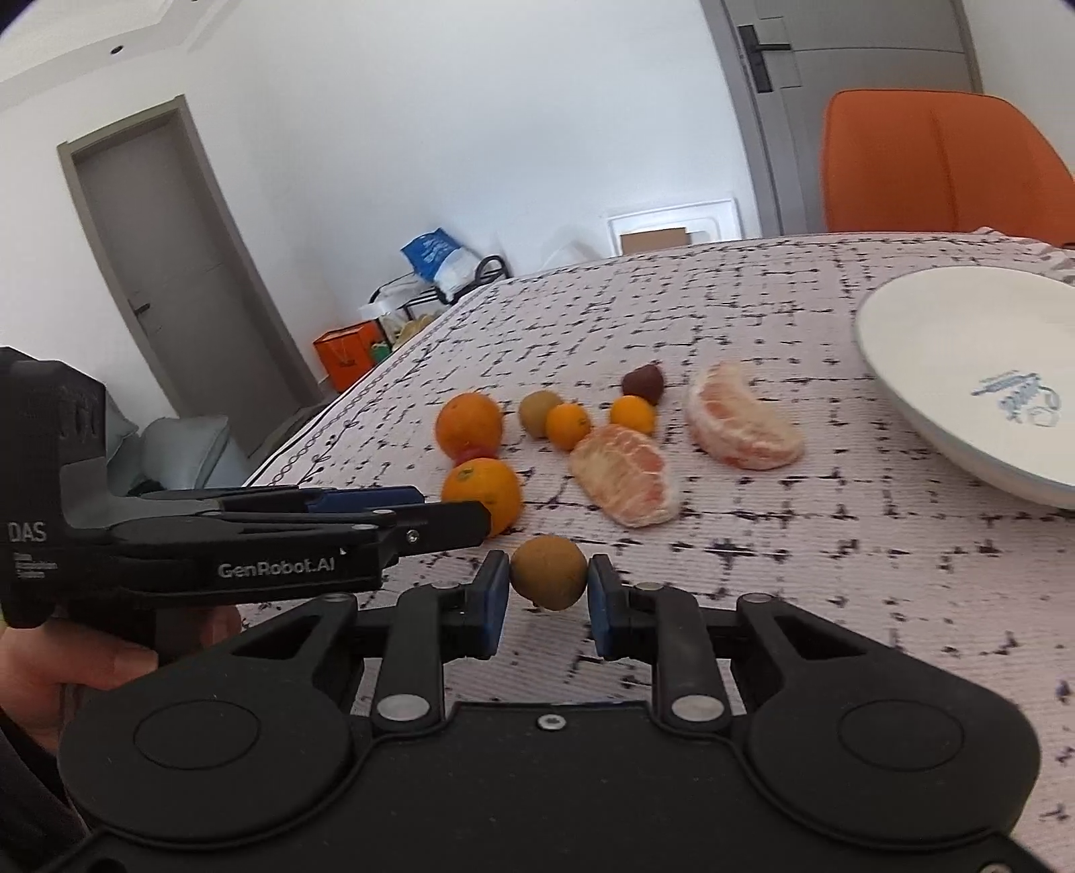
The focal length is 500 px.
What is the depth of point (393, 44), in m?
1.447
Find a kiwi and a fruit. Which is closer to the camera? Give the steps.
Kiwi: pixel (535, 407), depth ≈ 27.8 cm
Fruit: pixel (546, 565), depth ≈ 13.0 cm
Compare the depths: 13.0 < 27.8
Closer: fruit
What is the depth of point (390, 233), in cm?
206.3
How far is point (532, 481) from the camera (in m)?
0.258
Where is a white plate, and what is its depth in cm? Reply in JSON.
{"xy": [972, 350], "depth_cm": 20.5}
